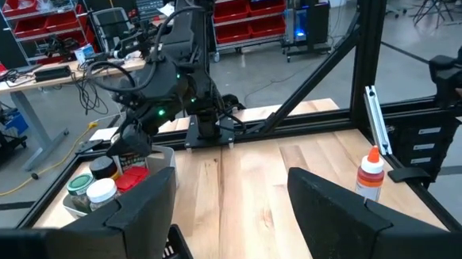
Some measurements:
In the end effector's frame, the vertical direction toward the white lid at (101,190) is down.
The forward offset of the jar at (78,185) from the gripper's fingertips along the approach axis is 28 centimetres.
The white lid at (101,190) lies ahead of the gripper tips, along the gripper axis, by 25 centimetres.
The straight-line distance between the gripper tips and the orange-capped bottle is 35 centimetres.
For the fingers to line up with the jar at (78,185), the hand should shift 23 centimetres left.
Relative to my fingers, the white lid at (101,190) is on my left.
